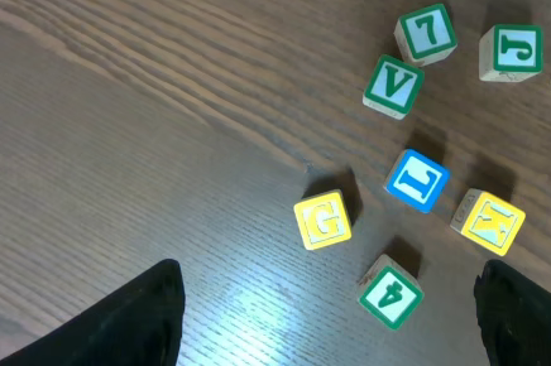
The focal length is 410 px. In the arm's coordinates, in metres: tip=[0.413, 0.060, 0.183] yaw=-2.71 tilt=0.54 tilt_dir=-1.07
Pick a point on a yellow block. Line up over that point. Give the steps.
Yellow block: pixel (321, 216)
Spot straight below the gripper: (333, 215)
Offset right in the image ≈ -0.008 m
Offset up in the image ≈ -0.001 m
Image right, in the arm's axes = (cos(yaw), sin(yaw)) = (cos(-2.71), sin(-2.71)) = (-0.908, -0.418)
Image up, in the arm's axes = (-sin(yaw), cos(yaw)) = (0.418, -0.908)
Move = offset right × image right + offset up × image up = -0.008 × (-0.908, -0.418) + (-0.001) × (0.418, -0.908) = (0.007, 0.004) m
Target = tip + move = (0.413, 0.060) + (0.007, 0.004) = (0.420, 0.064) m
Distance to move = √(0.007² + 0.004²) = 0.008 m
Lined up before moving (within 0.02 m)? 0.008 < 0.02, so yes
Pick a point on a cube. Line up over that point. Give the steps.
Cube: pixel (422, 32)
Spot straight below the gripper: (333, 215)
Offset right in the image ≈ 0.054 m
Offset up in the image ≈ 0.115 m
Image right, in the arm's axes = (cos(yaw), sin(yaw)) = (cos(-2.71), sin(-2.71)) = (-0.908, -0.418)
Image up, in the arm's axes = (-sin(yaw), cos(yaw)) = (0.418, -0.908)
Move = offset right × image right + offset up × image up = 0.054 × (-0.908, -0.418) + 0.115 × (0.418, -0.908) = (-0.001, -0.127) m
Target = tip + move = (0.413, 0.060) + (-0.001, -0.127) = (0.412, -0.067) m
Distance to move = √((-0.001)² + (-0.127)²) = 0.127 m
Lined up before moving (within 0.02 m)? 0.127 ≥ 0.02, so no
